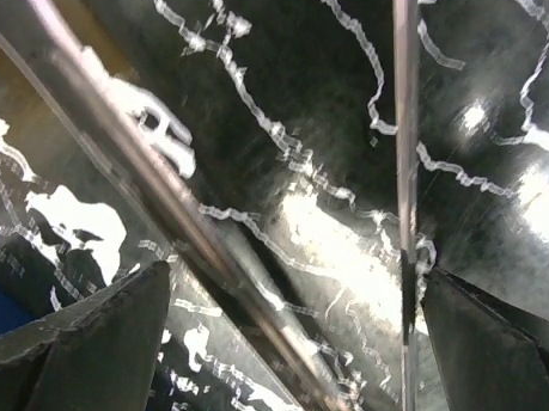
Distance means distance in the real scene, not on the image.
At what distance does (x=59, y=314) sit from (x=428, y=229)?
0.338ft

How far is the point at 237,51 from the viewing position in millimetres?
134

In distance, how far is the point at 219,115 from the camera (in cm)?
14.4

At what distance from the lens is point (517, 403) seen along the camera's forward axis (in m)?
0.082

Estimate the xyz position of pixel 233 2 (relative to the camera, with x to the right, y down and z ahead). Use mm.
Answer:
(-11, -55, 129)

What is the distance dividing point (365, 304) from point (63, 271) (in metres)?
0.120

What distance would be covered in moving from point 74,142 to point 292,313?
9.6cm

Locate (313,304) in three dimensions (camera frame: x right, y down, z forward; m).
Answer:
(0.014, 0.035, 0.165)

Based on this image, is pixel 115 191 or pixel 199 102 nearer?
pixel 199 102

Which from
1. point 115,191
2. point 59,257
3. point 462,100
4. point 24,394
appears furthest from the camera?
point 59,257

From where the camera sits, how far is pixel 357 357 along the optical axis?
0.170 metres

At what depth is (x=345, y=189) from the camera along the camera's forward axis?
143 mm

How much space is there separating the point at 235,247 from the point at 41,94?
8.2 centimetres

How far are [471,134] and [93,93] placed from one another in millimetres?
116

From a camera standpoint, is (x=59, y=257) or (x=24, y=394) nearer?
(x=24, y=394)

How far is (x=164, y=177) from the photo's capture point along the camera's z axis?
0.521 feet

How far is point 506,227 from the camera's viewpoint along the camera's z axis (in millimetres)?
134

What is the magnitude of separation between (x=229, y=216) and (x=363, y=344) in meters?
0.067

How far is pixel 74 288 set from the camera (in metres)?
0.193

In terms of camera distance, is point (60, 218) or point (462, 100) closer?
point (462, 100)

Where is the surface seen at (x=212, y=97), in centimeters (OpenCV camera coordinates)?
(-1.8, -3.2, 14.2)

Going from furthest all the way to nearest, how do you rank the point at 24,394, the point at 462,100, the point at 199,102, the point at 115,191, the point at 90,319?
the point at 115,191
the point at 199,102
the point at 462,100
the point at 90,319
the point at 24,394

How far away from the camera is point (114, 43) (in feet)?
0.471
